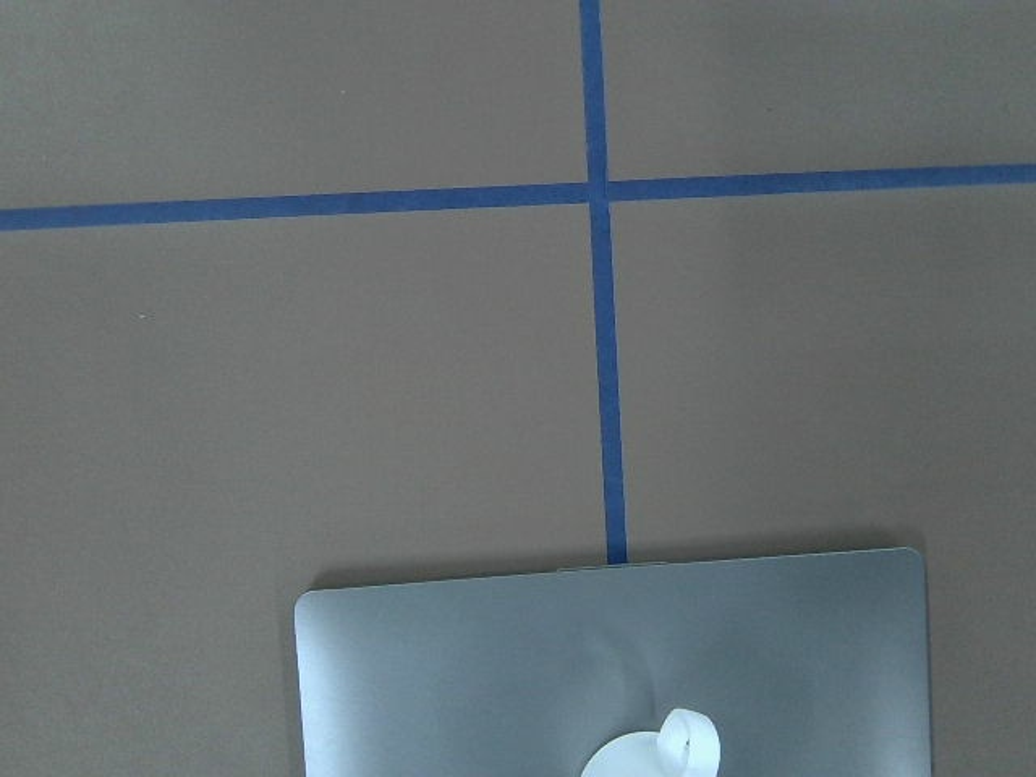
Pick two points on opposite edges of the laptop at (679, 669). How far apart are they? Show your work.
Physical size ≈ 30.7 cm
Edge pixels: (300, 680), (926, 662)
Size in the image = √((926 − 300)² + (680 − 662)²) = 626 px
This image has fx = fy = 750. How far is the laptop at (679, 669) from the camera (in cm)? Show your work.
Depth = focal length × physical size ÷ size in the image = 750 × 30.7 ÷ 626 = 36.8 cm
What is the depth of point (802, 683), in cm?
36.8
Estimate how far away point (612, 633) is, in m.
0.36
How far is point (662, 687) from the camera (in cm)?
36.6
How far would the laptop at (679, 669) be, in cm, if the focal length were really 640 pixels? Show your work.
Depth = focal length × physical size ÷ size in the image = 640 × 30.7 ÷ 626 = 31.4 cm
